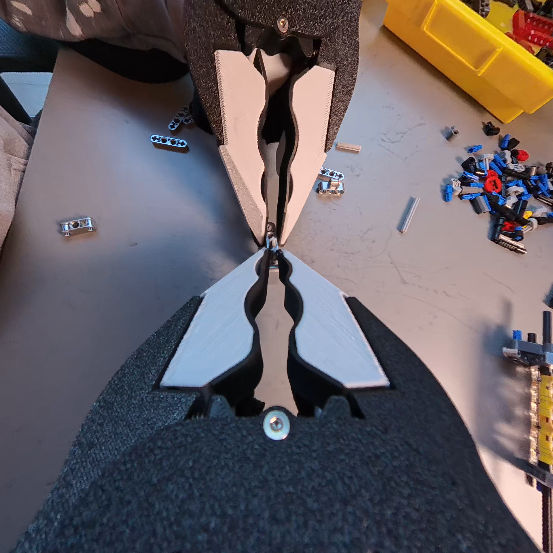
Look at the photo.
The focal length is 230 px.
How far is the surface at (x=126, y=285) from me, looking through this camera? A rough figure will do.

17 cm

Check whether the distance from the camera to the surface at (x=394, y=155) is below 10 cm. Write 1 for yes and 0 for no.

0

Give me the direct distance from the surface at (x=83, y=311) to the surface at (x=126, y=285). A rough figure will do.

3 cm

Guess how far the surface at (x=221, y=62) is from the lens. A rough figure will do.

11 cm

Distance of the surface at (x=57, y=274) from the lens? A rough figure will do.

17 cm

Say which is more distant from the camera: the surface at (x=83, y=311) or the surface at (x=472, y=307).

the surface at (x=472, y=307)

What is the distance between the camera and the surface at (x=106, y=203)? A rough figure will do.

19 cm

